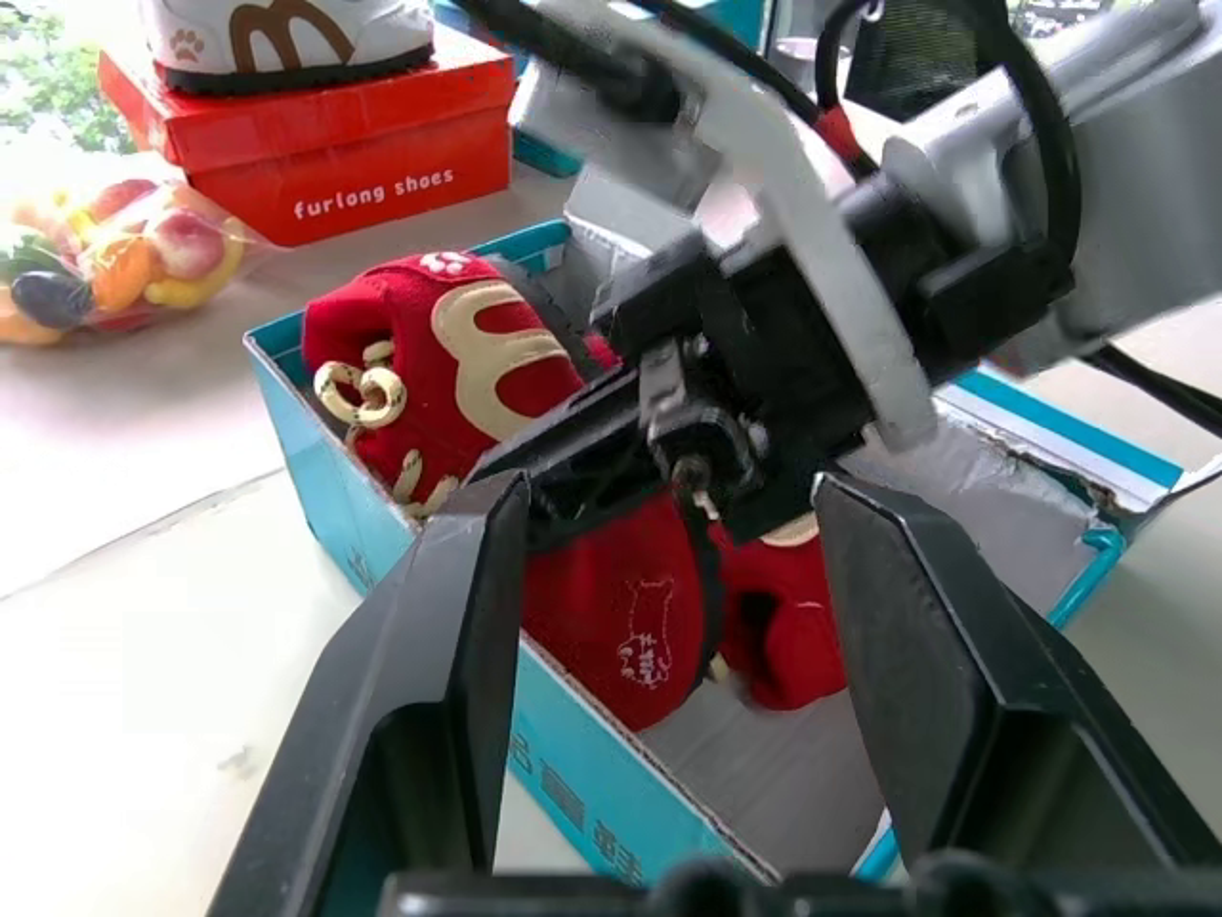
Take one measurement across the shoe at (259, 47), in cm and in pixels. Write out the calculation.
Real size: about 13.8 cm
Endpoints: (151, 47), (432, 47)
Size in pixels = 432 - 151 = 281 px
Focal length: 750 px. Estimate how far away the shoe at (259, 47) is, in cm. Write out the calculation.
Depth = focal length * real size / size in pixels = 750 * 13.8 / 281 = 36.8 cm
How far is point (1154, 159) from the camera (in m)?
0.122
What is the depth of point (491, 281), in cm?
21.5
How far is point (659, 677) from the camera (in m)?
0.184
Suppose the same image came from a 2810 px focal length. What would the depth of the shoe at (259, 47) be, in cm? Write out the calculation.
Depth = focal length * real size / size in pixels = 2810 * 13.8 / 281 = 138.0 cm
